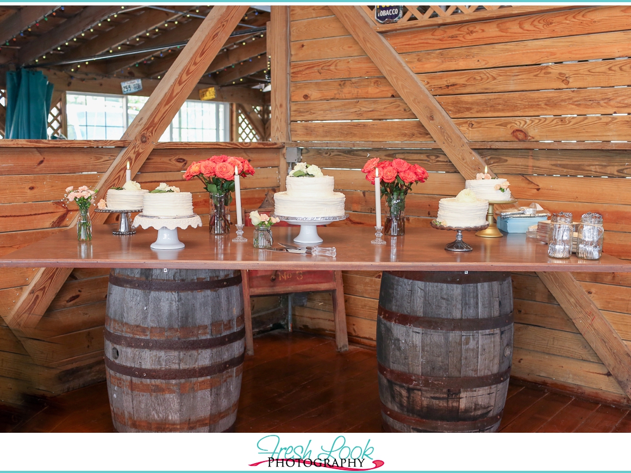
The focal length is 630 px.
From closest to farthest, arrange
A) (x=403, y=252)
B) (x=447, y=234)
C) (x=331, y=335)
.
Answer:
(x=403, y=252), (x=447, y=234), (x=331, y=335)

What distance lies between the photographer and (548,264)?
229 centimetres

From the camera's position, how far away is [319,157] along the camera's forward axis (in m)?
4.22

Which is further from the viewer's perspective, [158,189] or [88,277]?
[88,277]

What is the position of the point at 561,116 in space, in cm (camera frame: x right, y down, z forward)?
(126, -62, 325)

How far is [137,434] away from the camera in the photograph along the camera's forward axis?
2.46 meters

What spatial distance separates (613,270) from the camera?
2.32 metres

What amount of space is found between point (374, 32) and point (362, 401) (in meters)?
2.15

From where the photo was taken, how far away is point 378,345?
276 cm

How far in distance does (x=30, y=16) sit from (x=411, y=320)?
5807 millimetres

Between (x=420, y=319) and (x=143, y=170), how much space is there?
73.0 inches

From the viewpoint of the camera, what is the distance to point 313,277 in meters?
4.04

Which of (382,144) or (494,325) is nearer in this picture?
(494,325)

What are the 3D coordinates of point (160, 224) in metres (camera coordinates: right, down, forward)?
(-0.62, -0.05, 2.52)

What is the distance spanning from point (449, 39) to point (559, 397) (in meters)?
2.05

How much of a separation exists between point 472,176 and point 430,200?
0.36 metres

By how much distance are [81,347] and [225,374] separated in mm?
1151

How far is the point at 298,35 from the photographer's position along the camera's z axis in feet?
13.7

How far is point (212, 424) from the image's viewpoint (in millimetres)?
2672

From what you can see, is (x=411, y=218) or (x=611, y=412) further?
(x=411, y=218)

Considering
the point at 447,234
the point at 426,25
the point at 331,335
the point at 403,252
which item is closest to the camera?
the point at 403,252

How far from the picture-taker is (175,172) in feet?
12.2

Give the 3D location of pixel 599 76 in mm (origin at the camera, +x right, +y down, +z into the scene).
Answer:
(1403, -791, 3116)
